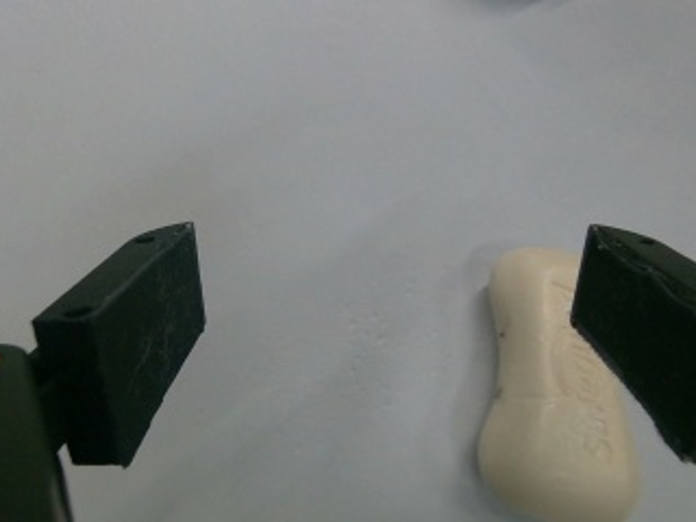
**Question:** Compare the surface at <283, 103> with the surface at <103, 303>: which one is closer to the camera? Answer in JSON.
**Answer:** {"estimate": "surface at <103, 303>"}

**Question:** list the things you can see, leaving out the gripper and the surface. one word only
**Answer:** soap

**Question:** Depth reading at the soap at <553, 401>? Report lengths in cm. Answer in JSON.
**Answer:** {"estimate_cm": 14.6}

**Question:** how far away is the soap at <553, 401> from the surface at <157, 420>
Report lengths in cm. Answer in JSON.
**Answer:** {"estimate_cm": 13.0}

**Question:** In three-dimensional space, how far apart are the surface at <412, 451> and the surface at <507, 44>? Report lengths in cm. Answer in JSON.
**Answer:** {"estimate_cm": 21.8}

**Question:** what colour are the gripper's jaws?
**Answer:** black or very dark

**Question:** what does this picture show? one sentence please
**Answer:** a cream-coloured bar of soap lies on a pale, plain surface, partly hidden by one of the gripper's two dark jaws.

